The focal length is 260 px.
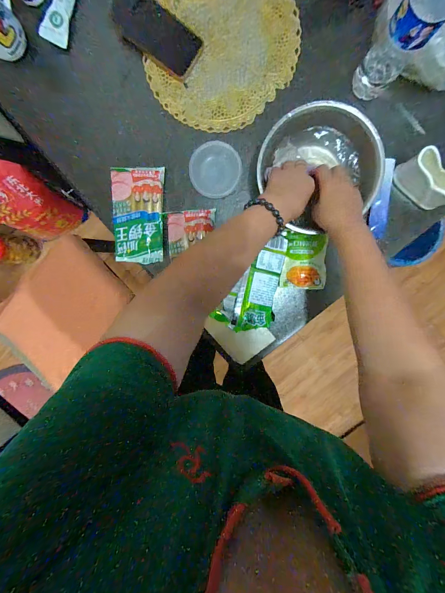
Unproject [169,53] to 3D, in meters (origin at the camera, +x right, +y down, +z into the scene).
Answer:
(-0.098, -0.453, 0.475)

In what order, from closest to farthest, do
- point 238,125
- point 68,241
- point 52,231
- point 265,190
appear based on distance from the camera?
point 265,190
point 238,125
point 68,241
point 52,231

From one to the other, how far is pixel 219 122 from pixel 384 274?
407mm

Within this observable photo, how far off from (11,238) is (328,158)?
133.4cm

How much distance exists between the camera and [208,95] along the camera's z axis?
1.602 feet

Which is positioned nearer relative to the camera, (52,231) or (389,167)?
(389,167)

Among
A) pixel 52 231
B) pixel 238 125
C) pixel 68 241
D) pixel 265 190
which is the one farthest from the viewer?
pixel 52 231

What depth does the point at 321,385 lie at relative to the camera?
4.484 feet

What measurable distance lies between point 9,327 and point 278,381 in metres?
1.202

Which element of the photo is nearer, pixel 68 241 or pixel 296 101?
pixel 296 101

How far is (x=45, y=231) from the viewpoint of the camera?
1.062m

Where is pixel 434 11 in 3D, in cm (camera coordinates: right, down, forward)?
(27.0, -36.3, 32.4)

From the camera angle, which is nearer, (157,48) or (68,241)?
(157,48)

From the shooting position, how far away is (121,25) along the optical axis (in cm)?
46.1

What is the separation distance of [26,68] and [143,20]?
0.772 ft

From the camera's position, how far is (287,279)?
52.4cm

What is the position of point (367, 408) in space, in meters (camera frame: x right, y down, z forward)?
(0.180, 0.140, 0.318)

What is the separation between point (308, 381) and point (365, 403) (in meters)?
1.133

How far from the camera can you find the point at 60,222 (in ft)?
3.592

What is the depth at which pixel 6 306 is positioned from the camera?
0.885m

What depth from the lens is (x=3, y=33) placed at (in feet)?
1.388

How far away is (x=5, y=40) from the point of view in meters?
0.434

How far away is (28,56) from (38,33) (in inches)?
1.70
